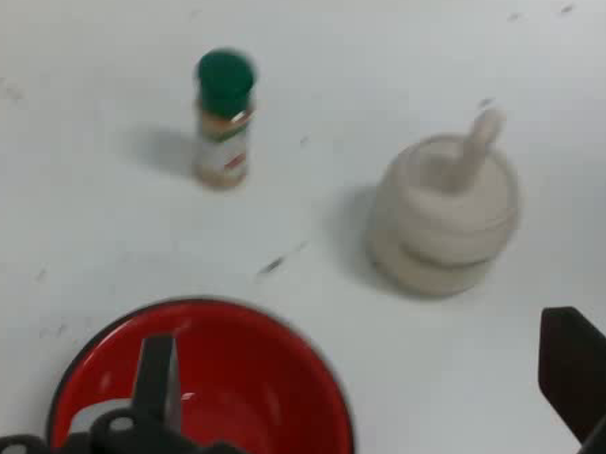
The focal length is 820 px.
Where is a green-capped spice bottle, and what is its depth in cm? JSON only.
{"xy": [226, 74], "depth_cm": 48.0}
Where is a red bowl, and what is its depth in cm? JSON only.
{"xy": [261, 393], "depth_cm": 46.2}
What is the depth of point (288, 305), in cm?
51.9
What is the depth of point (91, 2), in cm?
64.5
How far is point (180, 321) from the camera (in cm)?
44.8
